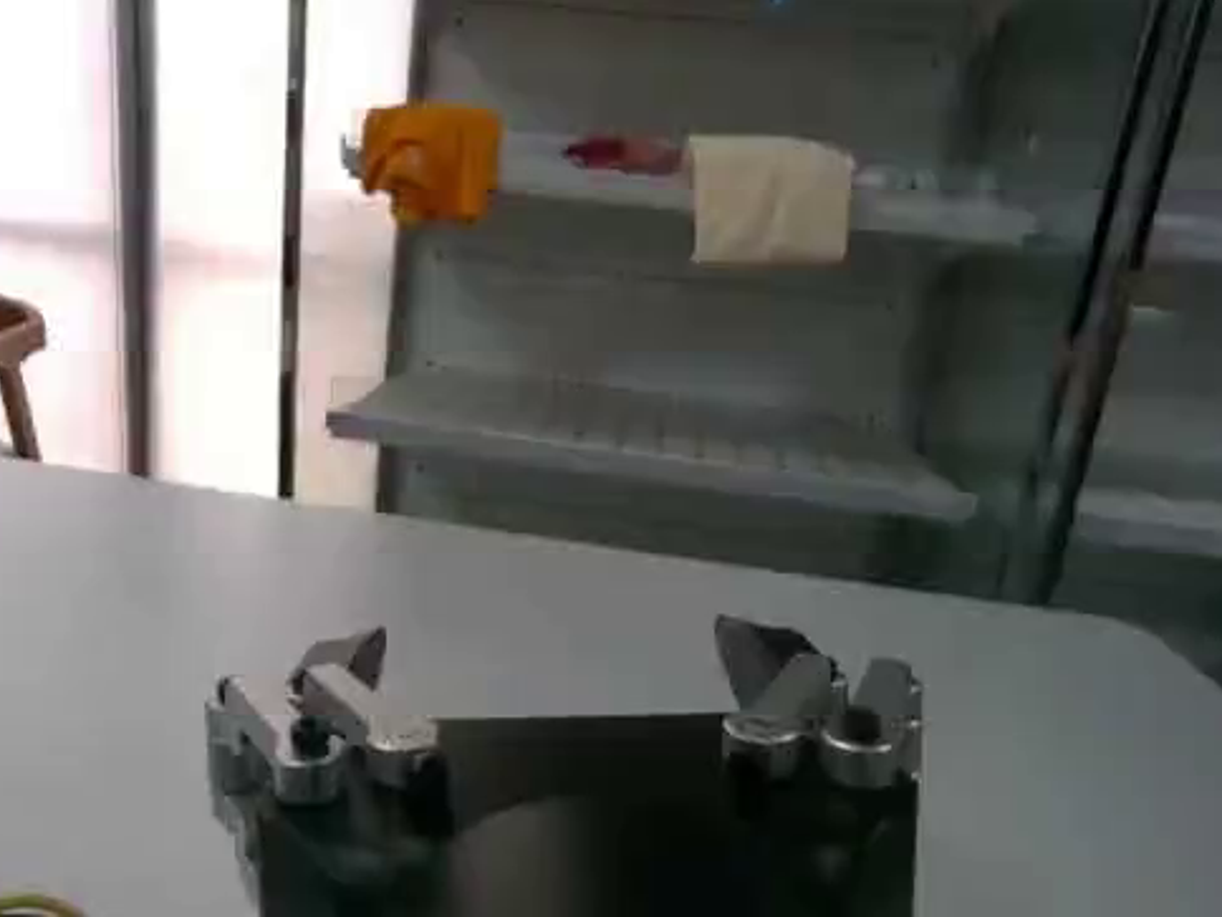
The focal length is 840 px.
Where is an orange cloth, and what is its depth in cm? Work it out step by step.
Position in the image: (430, 157)
Edge pixels: (362, 162), (498, 162)
Apparent size = 498 - 362 = 136 px
Real size ≈ 18.5 cm
Distance from the camera = focal length * real size / apparent size = 840 * 18.5 / 136 = 114.3 cm
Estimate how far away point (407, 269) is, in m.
1.504
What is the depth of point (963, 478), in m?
1.203
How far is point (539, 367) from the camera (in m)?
1.518
